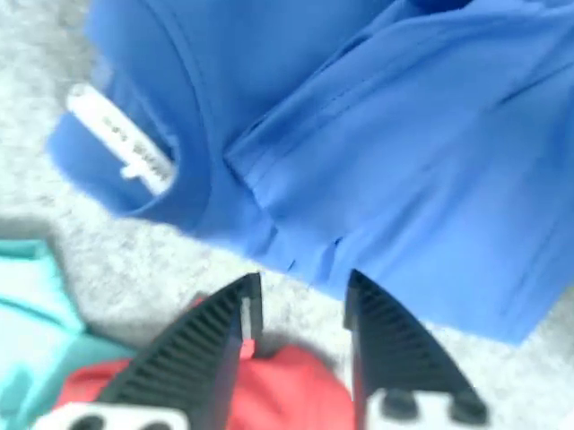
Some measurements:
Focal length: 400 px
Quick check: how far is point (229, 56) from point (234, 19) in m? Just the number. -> 0.011
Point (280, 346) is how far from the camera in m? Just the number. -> 0.199
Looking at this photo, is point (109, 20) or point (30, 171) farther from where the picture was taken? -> point (30, 171)
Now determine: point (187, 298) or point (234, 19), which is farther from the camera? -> point (187, 298)
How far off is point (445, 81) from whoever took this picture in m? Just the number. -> 0.135
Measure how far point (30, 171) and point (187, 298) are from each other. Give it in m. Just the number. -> 0.086
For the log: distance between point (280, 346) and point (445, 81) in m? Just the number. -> 0.138
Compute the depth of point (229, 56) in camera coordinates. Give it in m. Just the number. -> 0.133
